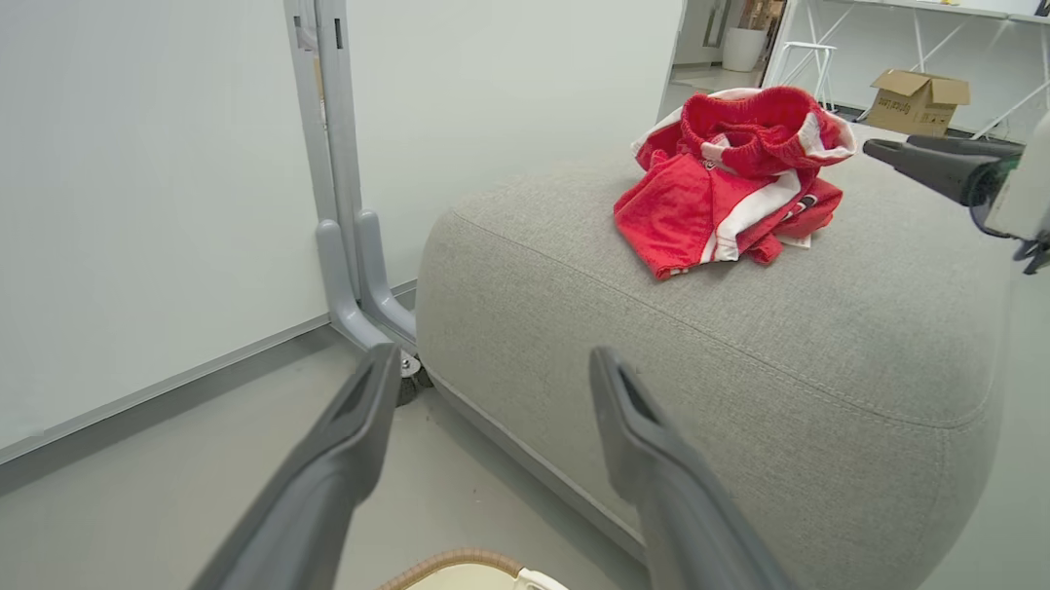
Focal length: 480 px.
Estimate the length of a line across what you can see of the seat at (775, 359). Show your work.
True size ≈ 51.0 cm
Edges: (457, 205), (991, 465)
Size in the image = √((991 - 457)² + (465 - 205)²) = 594 px
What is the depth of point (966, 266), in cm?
42.4
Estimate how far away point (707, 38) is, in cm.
452.2
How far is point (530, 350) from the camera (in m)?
0.477
